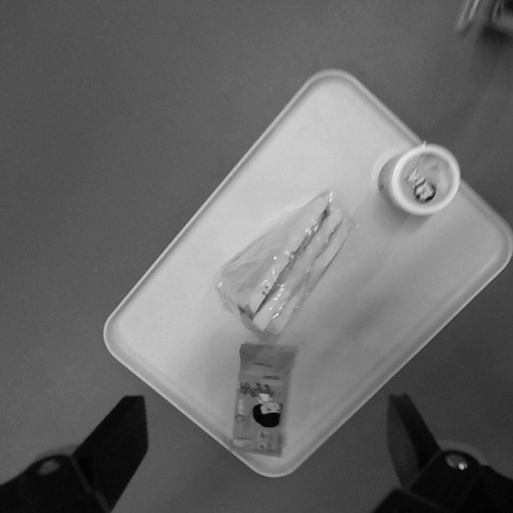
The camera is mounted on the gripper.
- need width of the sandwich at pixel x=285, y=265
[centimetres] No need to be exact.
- 8 cm.
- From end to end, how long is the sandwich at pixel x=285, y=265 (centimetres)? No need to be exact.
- 15 cm.
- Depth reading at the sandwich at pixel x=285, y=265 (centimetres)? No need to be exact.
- 40 cm.
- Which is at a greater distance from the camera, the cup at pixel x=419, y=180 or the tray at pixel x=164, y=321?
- The tray.
